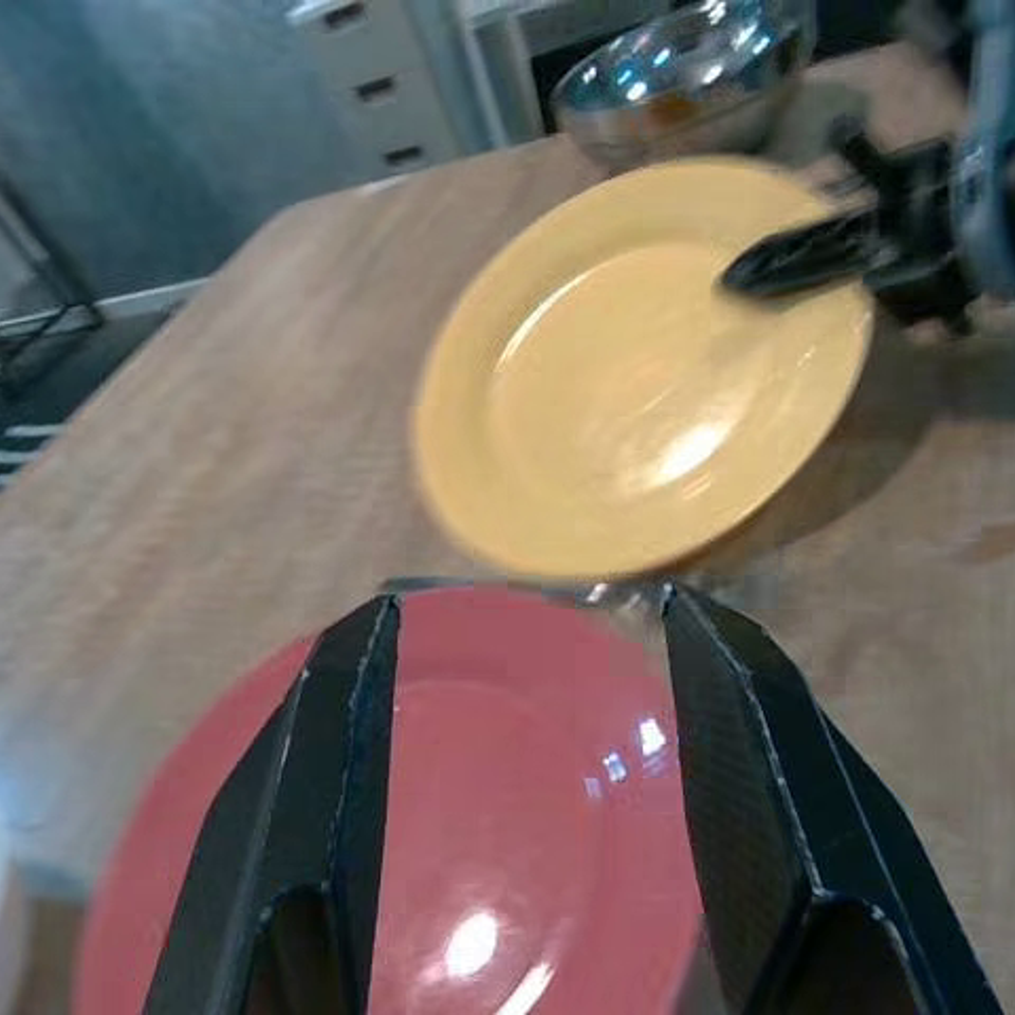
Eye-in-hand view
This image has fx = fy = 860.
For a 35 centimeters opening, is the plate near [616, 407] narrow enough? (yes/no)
Yes
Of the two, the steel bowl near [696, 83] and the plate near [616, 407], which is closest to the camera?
The plate
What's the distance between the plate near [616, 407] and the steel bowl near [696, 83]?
26.9 centimeters
